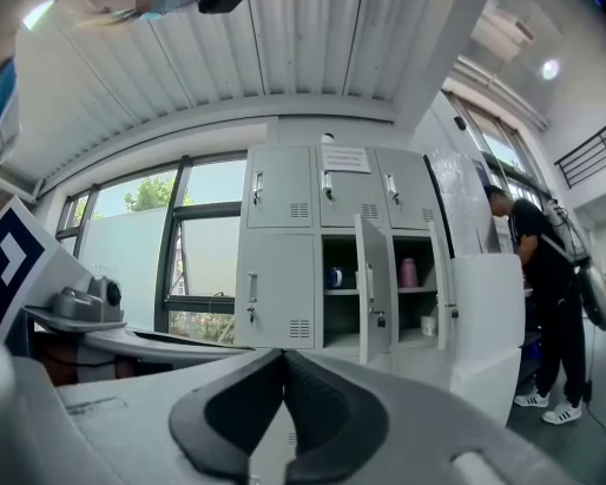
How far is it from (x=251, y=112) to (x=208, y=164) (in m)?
0.731

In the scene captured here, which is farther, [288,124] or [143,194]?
[143,194]

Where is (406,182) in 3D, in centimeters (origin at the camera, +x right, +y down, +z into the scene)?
(49.8, -29.4, 79.8)

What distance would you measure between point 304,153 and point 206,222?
1.171 meters

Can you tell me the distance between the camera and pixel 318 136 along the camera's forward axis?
58.52 inches

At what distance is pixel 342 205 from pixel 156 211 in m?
1.912

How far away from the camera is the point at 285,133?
58.33 inches

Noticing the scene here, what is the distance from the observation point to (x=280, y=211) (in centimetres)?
72.2

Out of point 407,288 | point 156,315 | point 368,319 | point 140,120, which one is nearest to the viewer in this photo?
point 368,319

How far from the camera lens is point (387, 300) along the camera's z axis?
594 mm

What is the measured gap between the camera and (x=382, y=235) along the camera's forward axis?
68.0 cm

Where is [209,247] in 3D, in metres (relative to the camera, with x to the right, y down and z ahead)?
(-0.835, 0.032, 1.464)

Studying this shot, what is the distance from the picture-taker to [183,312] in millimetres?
1268

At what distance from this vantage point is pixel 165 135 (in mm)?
1473

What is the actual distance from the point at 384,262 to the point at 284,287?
1.253 ft

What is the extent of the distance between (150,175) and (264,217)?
2.161 m

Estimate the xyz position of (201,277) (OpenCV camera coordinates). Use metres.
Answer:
(-0.891, 0.301, 1.389)

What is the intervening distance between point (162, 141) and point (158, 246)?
1138 millimetres

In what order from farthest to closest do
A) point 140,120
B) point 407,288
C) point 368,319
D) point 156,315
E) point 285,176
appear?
point 140,120 → point 156,315 → point 285,176 → point 407,288 → point 368,319

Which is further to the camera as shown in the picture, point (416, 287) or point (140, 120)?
point (140, 120)

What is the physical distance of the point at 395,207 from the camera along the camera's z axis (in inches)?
29.53

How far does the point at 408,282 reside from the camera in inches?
28.75

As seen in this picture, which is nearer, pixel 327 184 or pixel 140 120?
pixel 327 184
